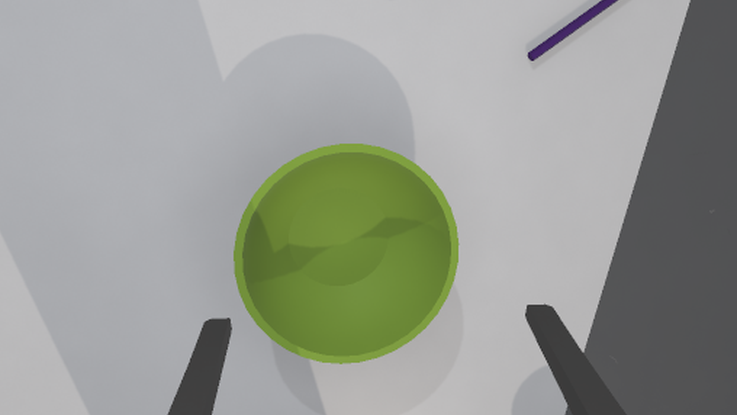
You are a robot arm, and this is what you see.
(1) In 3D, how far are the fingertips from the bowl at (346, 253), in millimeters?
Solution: The bowl sits 74 mm from the gripper's fingertips.
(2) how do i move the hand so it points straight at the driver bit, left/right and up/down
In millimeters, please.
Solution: The lateral and vertical move bringing the gripper in line with the driver bit is 101 mm to the right and 64 mm up.
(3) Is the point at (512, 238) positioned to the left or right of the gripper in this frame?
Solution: To grasp the point at (512, 238), the jaws have to slide right.
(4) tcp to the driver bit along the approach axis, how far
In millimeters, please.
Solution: Measured along the approach axis, the fingertips are short of the driver bit by 114 mm.
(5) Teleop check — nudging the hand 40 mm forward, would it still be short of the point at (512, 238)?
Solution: Yes.
